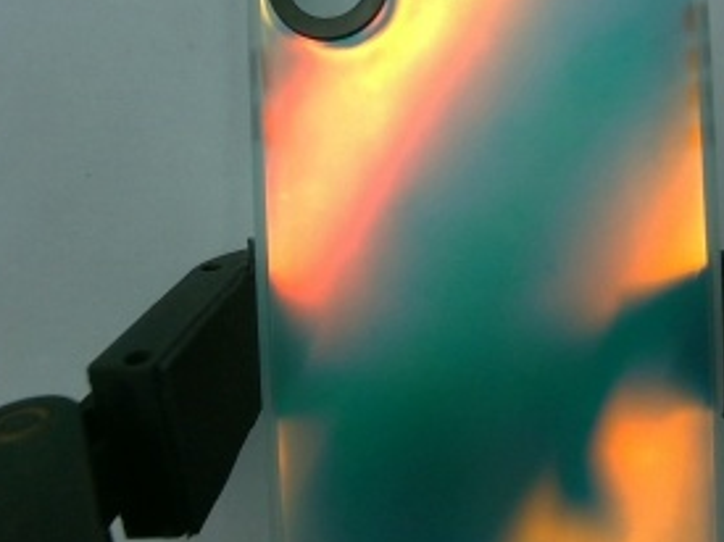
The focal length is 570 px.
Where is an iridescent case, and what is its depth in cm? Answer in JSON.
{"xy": [488, 253], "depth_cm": 8.1}
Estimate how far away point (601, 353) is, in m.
0.08
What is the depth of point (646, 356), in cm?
8.3
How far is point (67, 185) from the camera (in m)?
0.10
